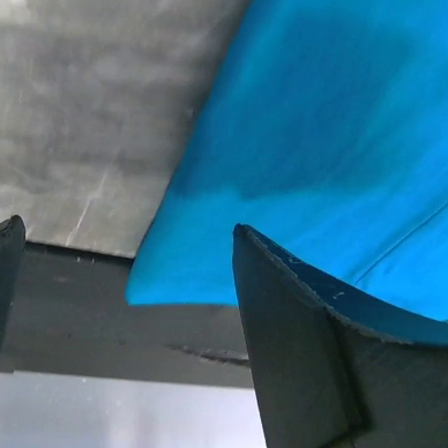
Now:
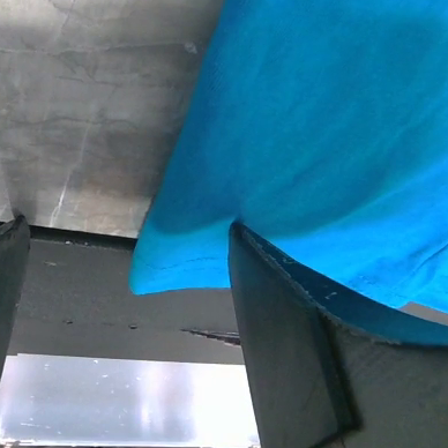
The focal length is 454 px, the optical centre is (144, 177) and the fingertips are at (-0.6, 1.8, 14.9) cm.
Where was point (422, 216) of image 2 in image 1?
[360, 233]
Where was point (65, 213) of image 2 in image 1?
[80, 233]
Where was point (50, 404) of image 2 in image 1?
[34, 431]
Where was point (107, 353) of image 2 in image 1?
[96, 371]
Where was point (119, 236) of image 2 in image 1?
[120, 255]
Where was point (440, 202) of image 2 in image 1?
[376, 219]
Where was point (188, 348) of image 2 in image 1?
[169, 365]
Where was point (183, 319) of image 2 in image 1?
[167, 334]
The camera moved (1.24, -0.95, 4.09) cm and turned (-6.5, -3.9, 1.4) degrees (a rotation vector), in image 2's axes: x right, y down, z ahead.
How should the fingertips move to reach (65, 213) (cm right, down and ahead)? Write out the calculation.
Same point in image 1: (80, 233)
Lens distortion: small
Corrected for the turn = (80, 233) rotated by (6.5, 3.9, -1.4) degrees = (112, 182)
Disparity in x = 112 − 65 = 47 px
Pixels from centre = 112 − 144 = -32 px
Depth = (focal length × move right − pixels from centre × move ahead) ÷ disparity = (454 × 1.24 − (-32) × 4.09) ÷ 47 = (562.96 − (-130.88)) ÷ 47 = 693.84 ÷ 47 = 14.8 cm
Right of the camera = (x − centre x) × depth ÷ focal length = (65 − 144) × 14.8 ÷ 454 = -2.6 cm
Down from the camera = (y − centre y) × depth ÷ focal length = (213 − 177) × 14.8 ÷ 454 = 1.2 cm
From the fingertips = (right, down, depth) − fingertips = (-2.6, 1.2, 14.8) − (-0.6, 1.8, 14.9) = (-2.0, -0.6, -0.1) cm
Would closing now pinch that exact spot? maybe
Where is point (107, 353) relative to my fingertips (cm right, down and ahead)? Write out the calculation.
Same point in image 1: (96, 371)
Lens distortion: small
Corrected for the turn = (96, 371) rotated by (6.5, 3.9, -1.4) degrees = (132, 313)
Disparity in y = 313 − 353 = -40 px
Pixels from centre = 313 − 177 = 136 px
Depth = (focal length × move down − pixels from centre × move ahead) ÷ disparity = (454 × (-0.95) − 136 × 4.09) ÷ (-40) = (-431.3 − 556.24) ÷ (-40) = -987.54 ÷ (-40) = 24.7 cm
Right of the camera = (x − centre x) × depth ÷ focal length = (107 − 144) × 24.7 ÷ 454 = -2.0 cm
Down from the camera = (y − centre y) × depth ÷ focal length = (353 − 177) × 24.7 ÷ 454 = 9.6 cm
From the fingertips = (right, down, depth) − fingertips = (-2.0, 9.6, 24.7) − (-0.6, 1.8, 14.9) = (-1.4, 7.8, 9.8) cm
Would closing now pinch that exact spot? no
